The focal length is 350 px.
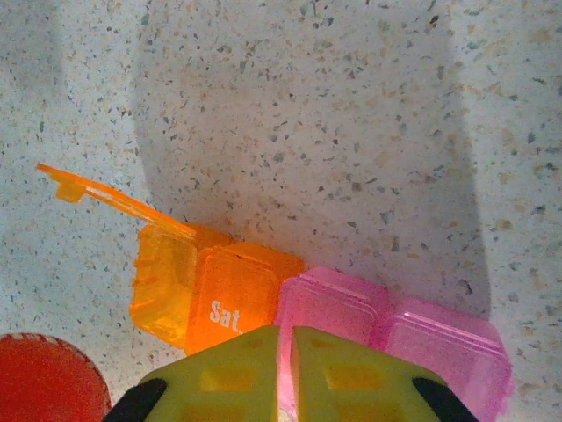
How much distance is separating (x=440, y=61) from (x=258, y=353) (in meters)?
0.09

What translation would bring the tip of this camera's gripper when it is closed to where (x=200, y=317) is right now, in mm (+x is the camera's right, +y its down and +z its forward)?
(-27, -3, 13)

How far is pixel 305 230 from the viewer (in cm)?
11.6

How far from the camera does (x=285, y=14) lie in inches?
4.48

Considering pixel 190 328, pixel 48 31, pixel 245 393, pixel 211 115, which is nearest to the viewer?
pixel 245 393

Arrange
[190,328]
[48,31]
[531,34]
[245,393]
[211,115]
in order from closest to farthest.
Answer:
[245,393]
[531,34]
[190,328]
[211,115]
[48,31]

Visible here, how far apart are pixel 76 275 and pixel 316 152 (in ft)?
0.46

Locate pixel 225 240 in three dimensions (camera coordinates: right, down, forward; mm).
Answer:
(-20, 9, 122)

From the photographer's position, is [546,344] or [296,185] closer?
[546,344]

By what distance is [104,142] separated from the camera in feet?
0.52

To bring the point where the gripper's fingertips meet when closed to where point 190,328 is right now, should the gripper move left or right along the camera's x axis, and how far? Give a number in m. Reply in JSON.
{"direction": "left", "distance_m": 0.030}

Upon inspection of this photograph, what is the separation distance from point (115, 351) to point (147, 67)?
0.13m

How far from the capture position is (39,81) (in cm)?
17.7

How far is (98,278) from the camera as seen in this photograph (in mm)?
166

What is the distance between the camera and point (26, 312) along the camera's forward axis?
19.7cm

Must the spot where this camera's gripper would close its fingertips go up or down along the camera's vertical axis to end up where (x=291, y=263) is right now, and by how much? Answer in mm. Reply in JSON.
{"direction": "up", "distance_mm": 19}

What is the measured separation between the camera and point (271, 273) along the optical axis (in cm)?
9.7

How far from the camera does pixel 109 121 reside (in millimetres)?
156

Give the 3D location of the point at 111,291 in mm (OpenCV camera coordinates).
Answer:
(-82, 37, 163)

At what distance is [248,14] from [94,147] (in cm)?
9.5

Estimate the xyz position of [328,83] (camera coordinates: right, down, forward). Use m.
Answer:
(0.015, -0.042, 0.109)

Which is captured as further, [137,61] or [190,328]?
[137,61]

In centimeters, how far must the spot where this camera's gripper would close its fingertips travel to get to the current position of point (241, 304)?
1.7

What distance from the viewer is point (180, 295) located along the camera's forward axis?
129mm

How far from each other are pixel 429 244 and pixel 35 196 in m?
0.20

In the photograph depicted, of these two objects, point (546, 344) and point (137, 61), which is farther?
point (137, 61)

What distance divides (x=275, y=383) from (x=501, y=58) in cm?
9.5
